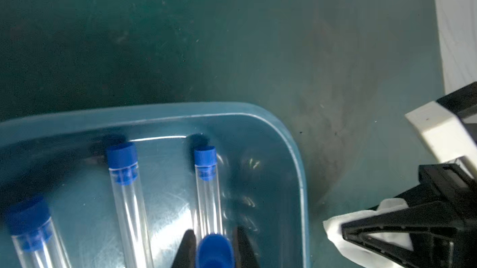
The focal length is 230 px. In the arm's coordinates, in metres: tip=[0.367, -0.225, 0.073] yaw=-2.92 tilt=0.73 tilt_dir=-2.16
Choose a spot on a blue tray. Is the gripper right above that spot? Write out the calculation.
Blue tray: pixel (295, 149)
Spot straight below the gripper: (161, 202)
Error right in the image ~ 0.054 m
Error up in the image ~ 0.034 m
Image right, in the arm's axes = (cos(yaw), sin(yaw)) = (cos(-2.92), sin(-2.92)) = (-0.976, -0.220)
Image up, in the arm's axes = (-sin(yaw), cos(yaw)) = (0.220, -0.976)
Move = error right * image right + error up * image up = 0.054 * (-0.976, -0.220) + 0.034 * (0.220, -0.976) = (-0.045, -0.045) m
Target = tip + move = (0.367, -0.225) + (-0.045, -0.045) = (0.322, -0.270) m
Length of the move = sqrt((-0.045)**2 + (-0.045)**2) = 0.064 m
Lined up (within 0.02 m)? 0.064 >= 0.02, so no
